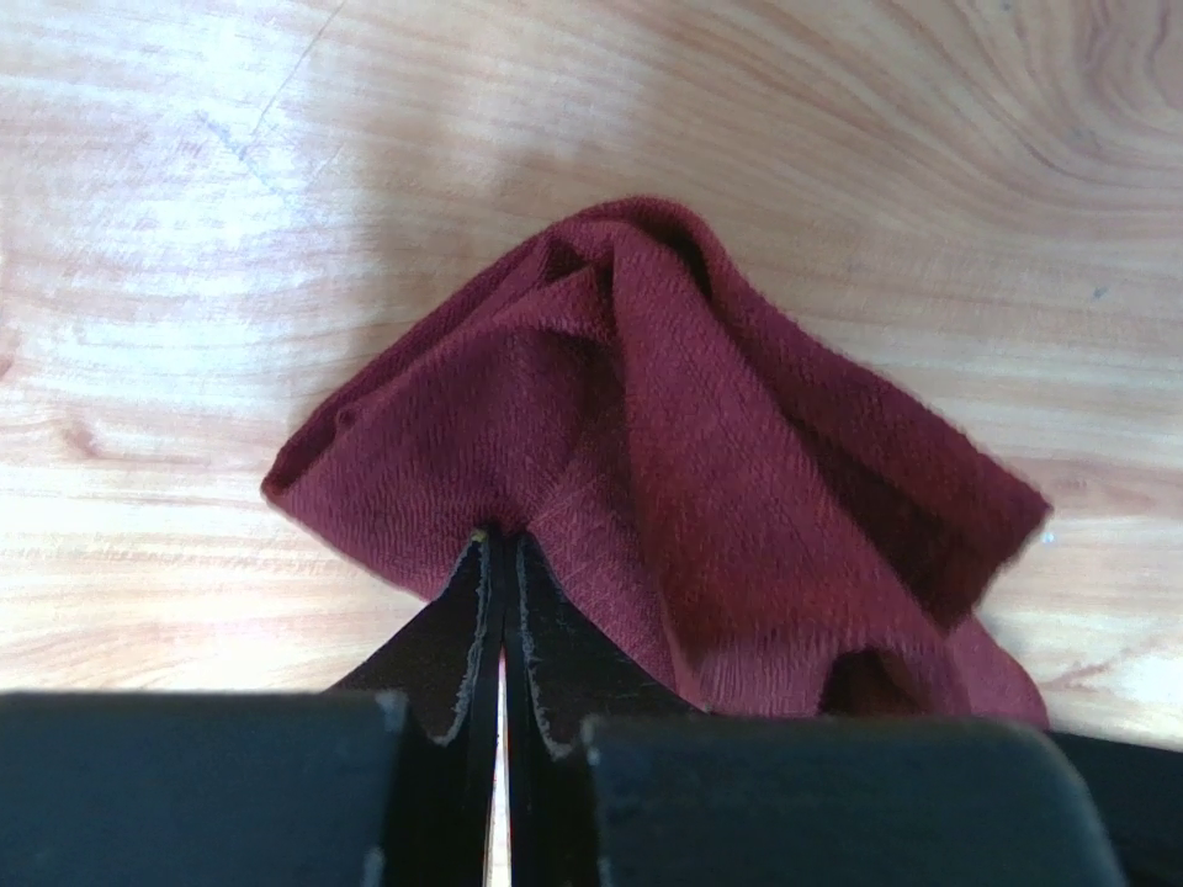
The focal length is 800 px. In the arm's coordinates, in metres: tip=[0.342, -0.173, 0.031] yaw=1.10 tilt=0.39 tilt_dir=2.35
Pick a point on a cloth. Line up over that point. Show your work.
Cloth: at (779, 527)
Spot straight below the gripper: (492, 492)
Gap right in the picture ≈ 0.025 m
Gap up in the picture ≈ 0.036 m (measured in the arm's xy plane; from this camera angle, the point appears below the landing spot)
Picture right, in the arm's axes = (cos(yaw), sin(yaw)) = (cos(1.10), sin(1.10)) = (0.454, 0.891)
Picture up, in the arm's axes = (-sin(yaw), cos(yaw)) = (-0.891, 0.454)
Move = gap right × picture right + gap up × picture up = 0.025 × (0.454, 0.891) + 0.036 × (-0.891, 0.454) = (-0.021, 0.039) m
Goal = tip + move = (0.342, -0.173) + (-0.021, 0.039) = (0.321, -0.134) m
Distance to move = √((-0.021)² + 0.039²) = 0.044 m
Already lined up (within 0.02 m)? 0.044 ≥ 0.02, so no
